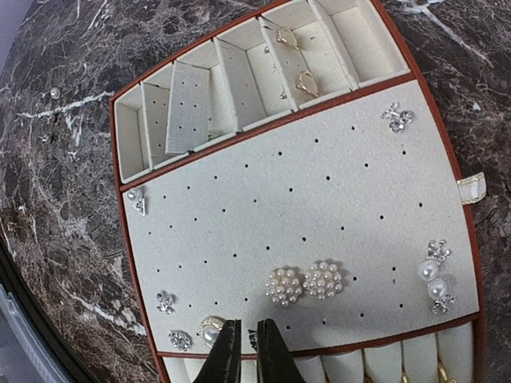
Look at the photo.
Question: Give the distance from the end effector fingertips to the cream-padded tray at (329, 187).
Answer: ~0.061 meters

Question: Is the small pearl at (437, 287) less than 0.15 meters from the gripper's fingertips? Yes or no?
Answer: Yes

Question: The gripper needs to line up with the sparkly stud at (402, 119); what side-to-side move does that take?
Answer: Right by 0.053 meters

